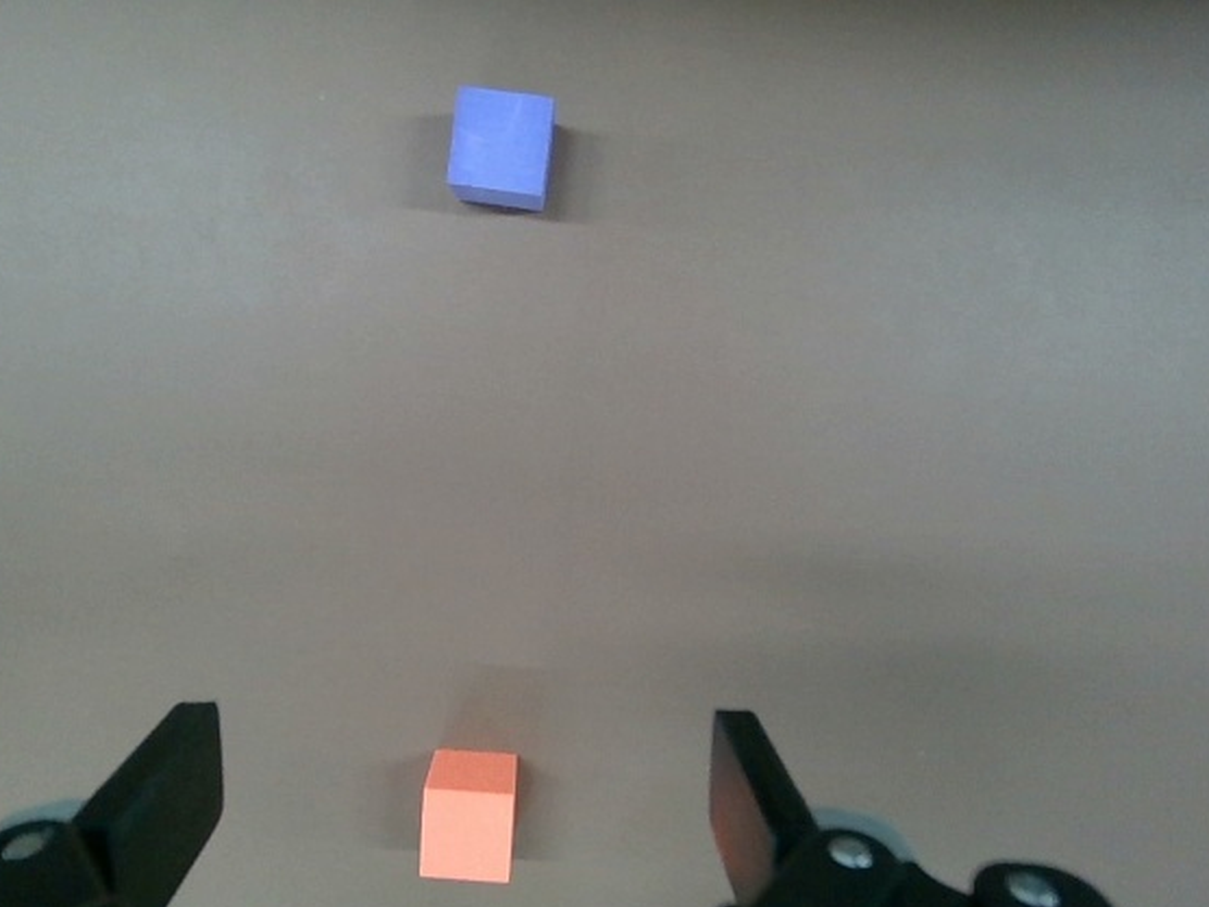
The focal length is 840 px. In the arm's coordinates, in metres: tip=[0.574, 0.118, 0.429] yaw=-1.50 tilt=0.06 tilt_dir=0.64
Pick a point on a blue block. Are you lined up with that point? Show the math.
Blue block: pixel (503, 131)
Going straight down, the gripper lands at: (529, 465)
Error right in the image ≈ -0.013 m
Error up in the image ≈ 0.213 m
Image right, in the arm's axes = (cos(yaw), sin(yaw)) = (cos(-1.50), sin(-1.50)) = (0.071, -0.997)
Image up, in the arm's axes = (-sin(yaw), cos(yaw)) = (0.997, 0.071)
Move = error right × image right + error up × image up = -0.013 × (0.071, -0.997) + 0.213 × (0.997, 0.071) = (0.211, 0.028) m
New position = tip + move = (0.574, 0.118) + (0.211, 0.028) = (0.785, 0.146) m
Distance to move = √(0.211² + 0.028²) = 0.213 m
Lined up (within 0.02 m)? 0.213 ≥ 0.02, so no
